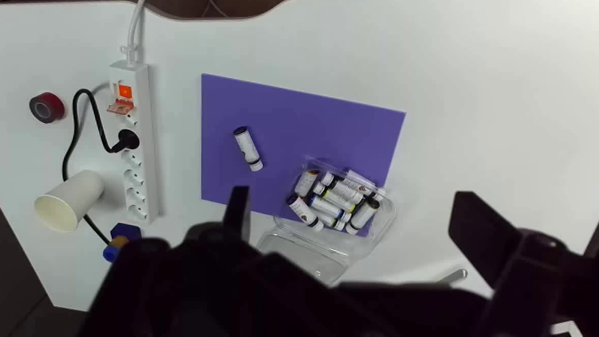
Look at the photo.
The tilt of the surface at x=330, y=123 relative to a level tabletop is 2 degrees.
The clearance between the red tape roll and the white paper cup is 12 centimeters.
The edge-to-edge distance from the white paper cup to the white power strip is 7 centimeters.
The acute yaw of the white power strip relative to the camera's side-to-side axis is 83 degrees.
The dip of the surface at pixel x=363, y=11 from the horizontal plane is 0 degrees.
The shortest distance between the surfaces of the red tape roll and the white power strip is 13 centimeters.
